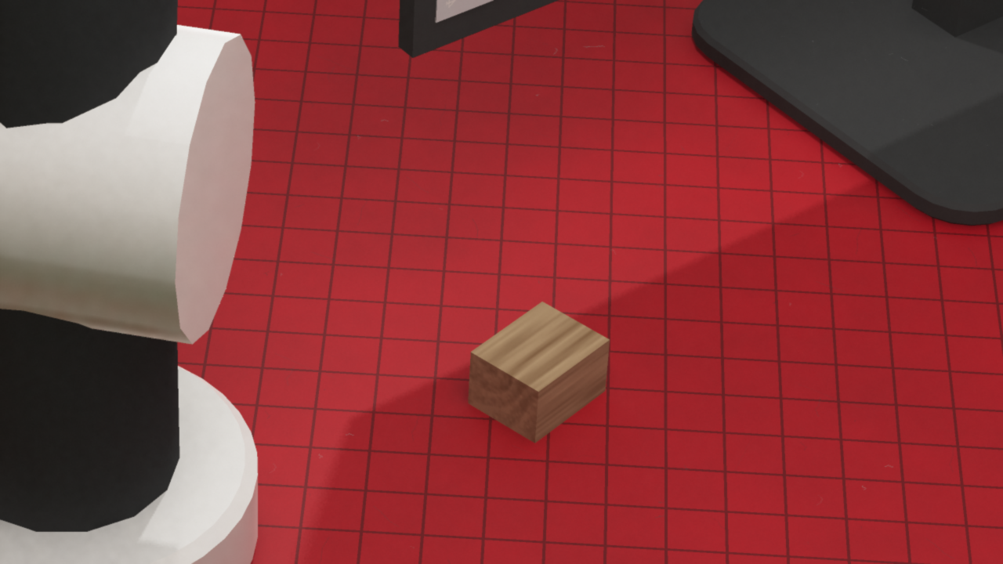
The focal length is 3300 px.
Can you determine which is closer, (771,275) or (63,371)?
(63,371)

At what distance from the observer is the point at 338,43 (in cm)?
130.1

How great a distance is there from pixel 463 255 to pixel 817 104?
0.531 ft

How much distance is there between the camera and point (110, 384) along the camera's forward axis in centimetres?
99.2

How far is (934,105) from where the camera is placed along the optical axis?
1.27 metres

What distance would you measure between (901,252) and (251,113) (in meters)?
0.31

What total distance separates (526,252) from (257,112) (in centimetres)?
13.1

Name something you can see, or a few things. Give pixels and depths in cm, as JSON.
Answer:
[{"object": "block", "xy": [538, 371], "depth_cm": 111.3}]

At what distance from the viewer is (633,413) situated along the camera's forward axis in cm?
113.3

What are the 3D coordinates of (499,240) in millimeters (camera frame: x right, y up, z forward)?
(-1, 15, 1206)

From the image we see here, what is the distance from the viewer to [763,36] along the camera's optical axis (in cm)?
130.0

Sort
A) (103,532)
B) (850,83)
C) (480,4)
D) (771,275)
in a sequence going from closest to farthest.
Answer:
(103,532)
(480,4)
(771,275)
(850,83)

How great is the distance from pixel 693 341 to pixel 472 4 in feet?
0.50

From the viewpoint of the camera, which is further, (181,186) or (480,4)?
(480,4)

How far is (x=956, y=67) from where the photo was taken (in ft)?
4.23

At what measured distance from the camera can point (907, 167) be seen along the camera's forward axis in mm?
1236

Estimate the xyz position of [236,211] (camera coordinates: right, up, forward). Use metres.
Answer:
(-0.081, 0.021, 1.006)

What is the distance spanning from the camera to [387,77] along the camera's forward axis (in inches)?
50.54
